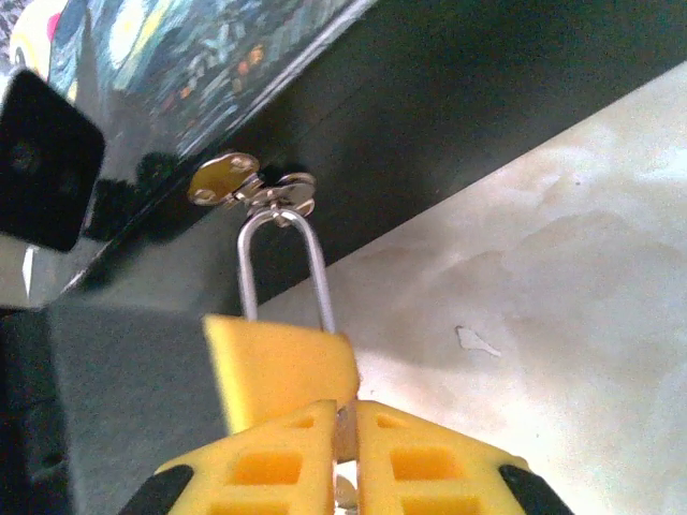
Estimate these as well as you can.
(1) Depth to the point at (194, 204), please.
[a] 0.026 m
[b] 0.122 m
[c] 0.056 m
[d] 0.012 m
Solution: b
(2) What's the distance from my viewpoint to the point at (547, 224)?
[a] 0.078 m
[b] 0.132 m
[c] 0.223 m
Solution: b
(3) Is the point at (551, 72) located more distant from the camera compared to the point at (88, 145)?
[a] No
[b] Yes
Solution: a
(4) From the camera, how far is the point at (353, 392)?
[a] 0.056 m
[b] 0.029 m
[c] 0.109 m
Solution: c
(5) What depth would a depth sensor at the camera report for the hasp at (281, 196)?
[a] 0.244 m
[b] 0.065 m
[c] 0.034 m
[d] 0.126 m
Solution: d
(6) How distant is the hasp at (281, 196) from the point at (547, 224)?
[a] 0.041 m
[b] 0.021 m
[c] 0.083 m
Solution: c
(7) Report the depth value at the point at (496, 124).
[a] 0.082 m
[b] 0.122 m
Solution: b
